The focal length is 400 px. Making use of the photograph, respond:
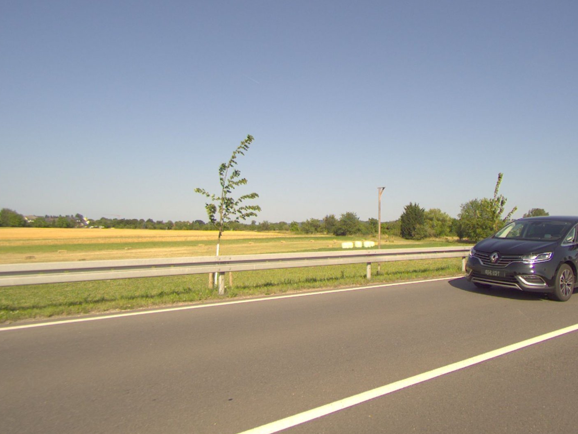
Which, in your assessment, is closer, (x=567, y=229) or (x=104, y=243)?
(x=567, y=229)

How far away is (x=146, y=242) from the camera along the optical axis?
70.1 meters

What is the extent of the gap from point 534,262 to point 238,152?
795 cm

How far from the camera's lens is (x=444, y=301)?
7.24 meters

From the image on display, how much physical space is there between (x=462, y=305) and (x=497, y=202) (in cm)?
1532

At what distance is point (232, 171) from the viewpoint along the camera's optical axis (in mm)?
12161

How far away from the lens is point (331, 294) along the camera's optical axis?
776cm

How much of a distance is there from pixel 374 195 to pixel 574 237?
8012mm

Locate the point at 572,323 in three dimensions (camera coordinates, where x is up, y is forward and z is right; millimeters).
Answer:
(-1535, 5910, 4242)

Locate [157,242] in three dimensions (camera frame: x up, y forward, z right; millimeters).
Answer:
(-4284, 70317, -22713)

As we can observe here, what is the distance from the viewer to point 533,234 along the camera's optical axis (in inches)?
412

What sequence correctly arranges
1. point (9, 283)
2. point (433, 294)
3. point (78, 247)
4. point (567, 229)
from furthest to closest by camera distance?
point (78, 247), point (567, 229), point (433, 294), point (9, 283)

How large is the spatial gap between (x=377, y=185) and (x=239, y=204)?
6421 mm

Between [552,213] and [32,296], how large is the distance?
22011 millimetres

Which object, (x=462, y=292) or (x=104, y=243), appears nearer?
(x=462, y=292)

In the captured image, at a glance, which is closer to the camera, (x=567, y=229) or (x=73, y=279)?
(x=73, y=279)

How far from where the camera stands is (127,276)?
273 inches

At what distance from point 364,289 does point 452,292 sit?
1774 millimetres

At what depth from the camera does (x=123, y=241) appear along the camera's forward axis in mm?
72660

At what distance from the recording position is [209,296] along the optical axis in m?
7.52

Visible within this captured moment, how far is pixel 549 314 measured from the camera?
6382 mm

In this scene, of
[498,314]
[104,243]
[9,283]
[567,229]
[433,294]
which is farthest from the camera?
[104,243]

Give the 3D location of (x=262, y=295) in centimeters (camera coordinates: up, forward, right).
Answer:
(-141, 753, -50)
